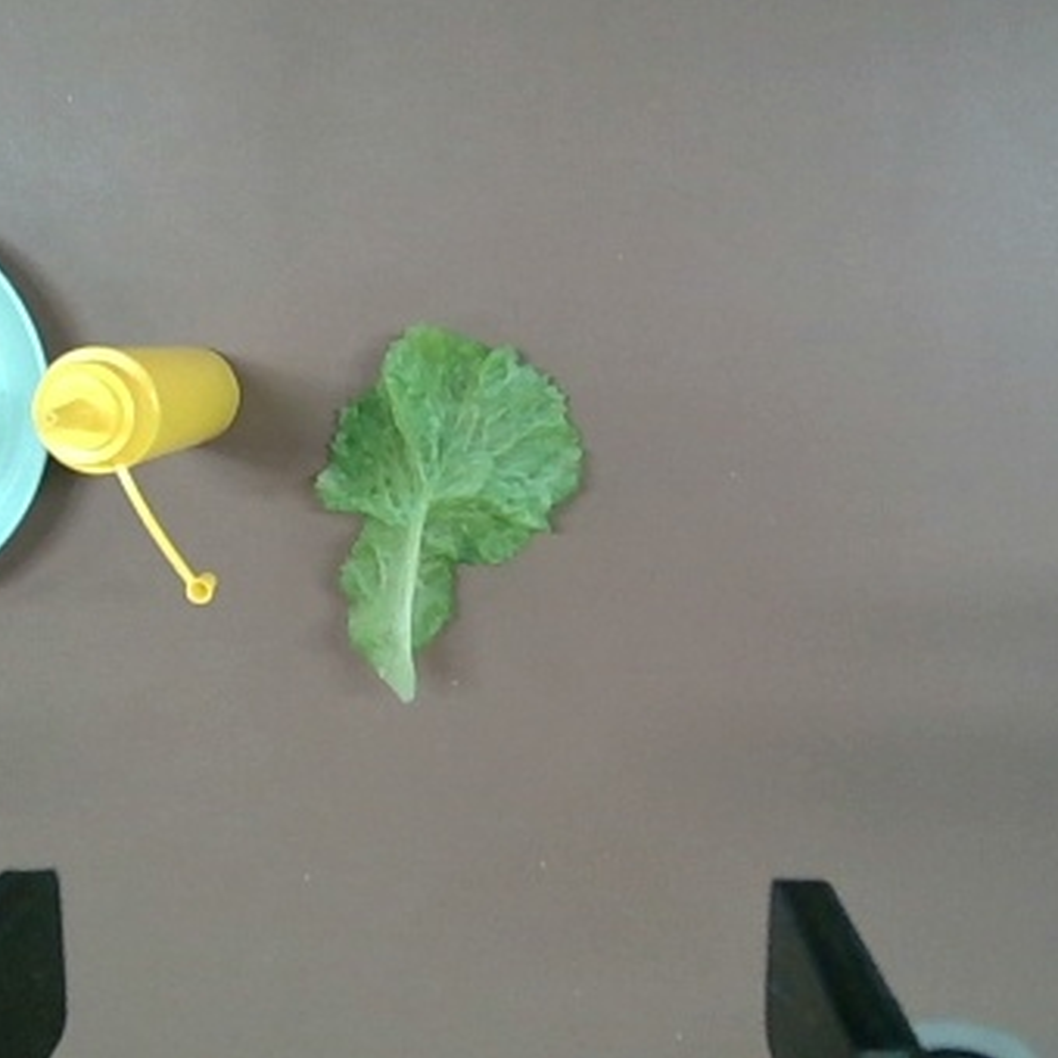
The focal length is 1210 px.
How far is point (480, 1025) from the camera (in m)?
0.62
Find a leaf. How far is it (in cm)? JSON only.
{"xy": [449, 465], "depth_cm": 57.0}
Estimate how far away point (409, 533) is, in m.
0.57
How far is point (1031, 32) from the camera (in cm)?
55.9
